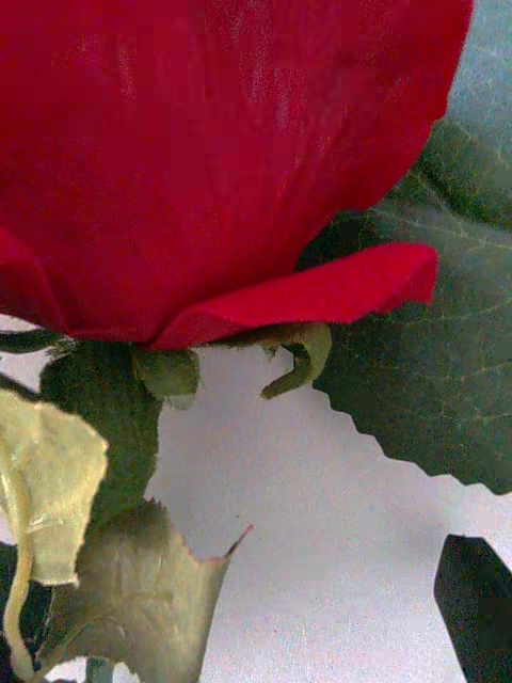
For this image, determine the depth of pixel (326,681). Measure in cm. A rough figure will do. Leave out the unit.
12

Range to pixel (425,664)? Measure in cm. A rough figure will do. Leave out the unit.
12

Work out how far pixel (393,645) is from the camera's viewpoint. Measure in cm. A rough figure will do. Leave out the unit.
12

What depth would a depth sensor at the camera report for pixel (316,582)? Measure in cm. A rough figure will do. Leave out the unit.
12

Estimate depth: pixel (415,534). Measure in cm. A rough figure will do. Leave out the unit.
12

